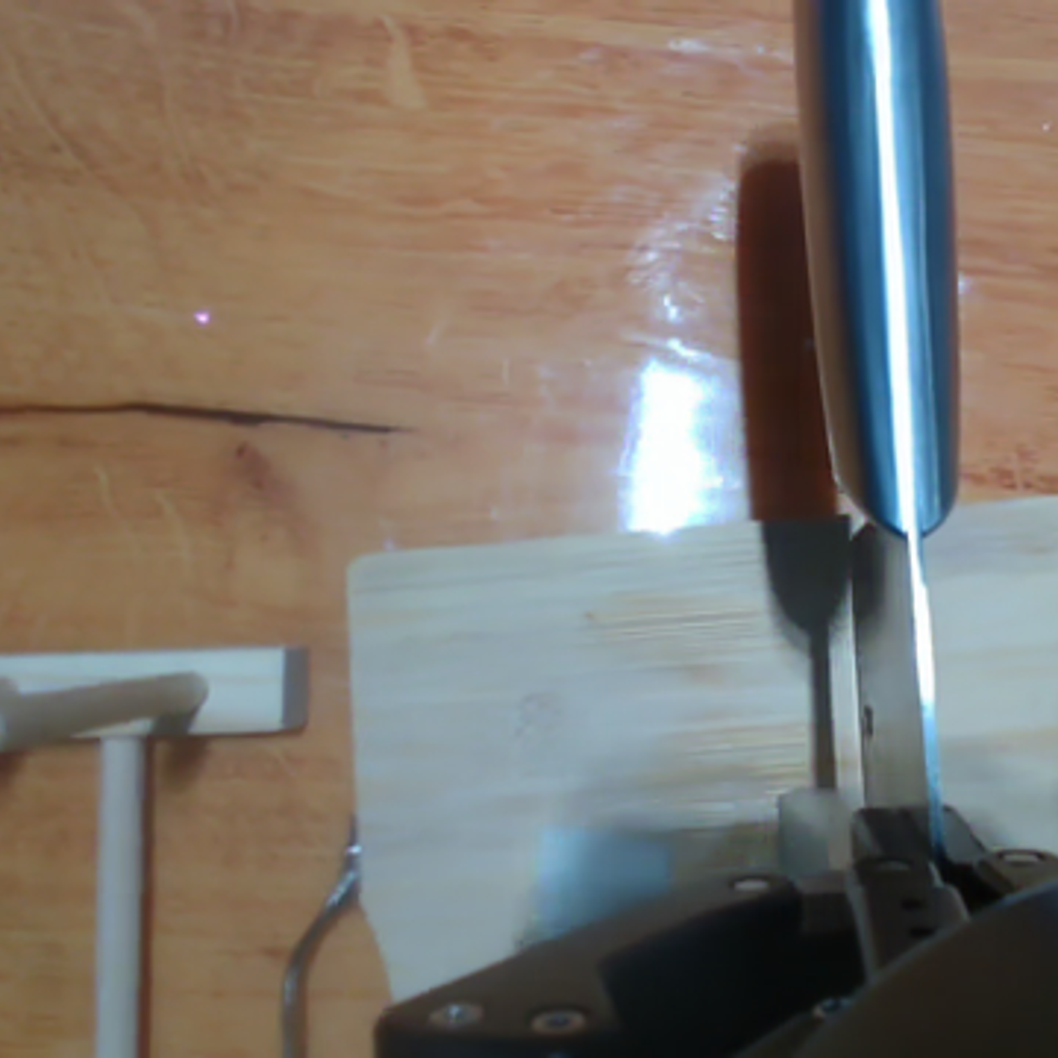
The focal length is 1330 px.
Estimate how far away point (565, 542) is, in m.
0.312
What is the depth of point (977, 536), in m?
0.311
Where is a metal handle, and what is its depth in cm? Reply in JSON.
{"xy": [871, 201], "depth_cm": 17.9}
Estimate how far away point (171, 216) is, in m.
0.333
